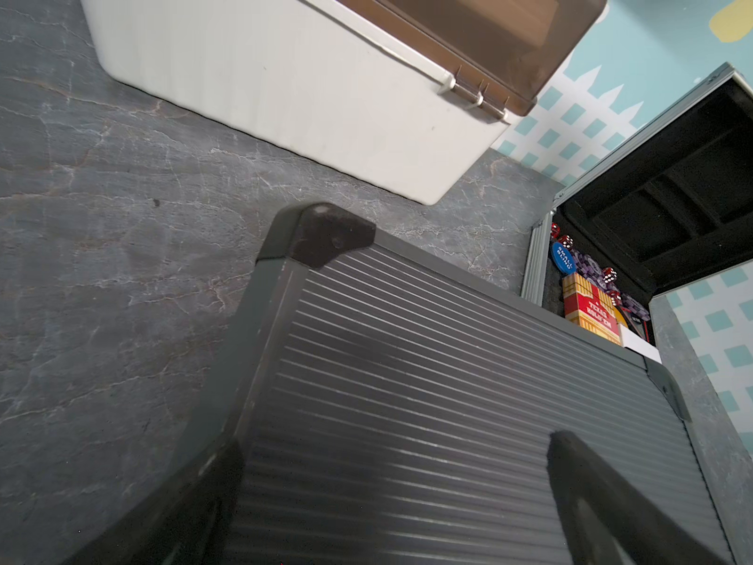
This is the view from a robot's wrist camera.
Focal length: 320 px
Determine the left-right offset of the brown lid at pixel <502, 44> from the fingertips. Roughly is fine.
Right 8 centimeters
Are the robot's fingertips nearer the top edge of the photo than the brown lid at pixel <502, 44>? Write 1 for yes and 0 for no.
0
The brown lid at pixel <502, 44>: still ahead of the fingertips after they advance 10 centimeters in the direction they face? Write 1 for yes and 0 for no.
1
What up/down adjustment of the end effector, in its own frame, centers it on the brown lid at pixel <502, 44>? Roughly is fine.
Up 12 centimeters
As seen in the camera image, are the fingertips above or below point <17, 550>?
Above
